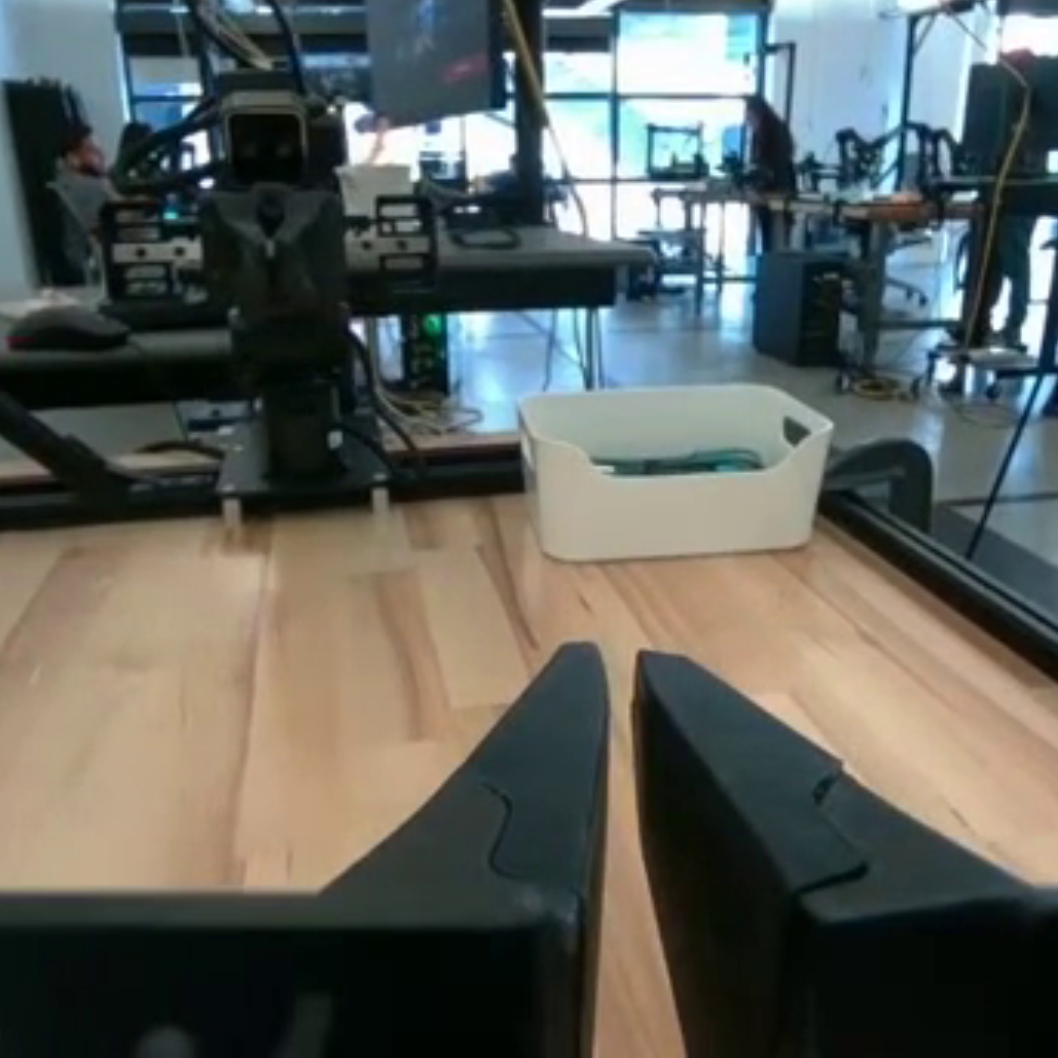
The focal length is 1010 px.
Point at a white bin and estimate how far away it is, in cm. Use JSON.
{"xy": [680, 504], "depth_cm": 63.2}
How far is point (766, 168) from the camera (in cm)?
493.0
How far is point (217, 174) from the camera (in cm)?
61.1
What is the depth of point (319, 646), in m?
0.538
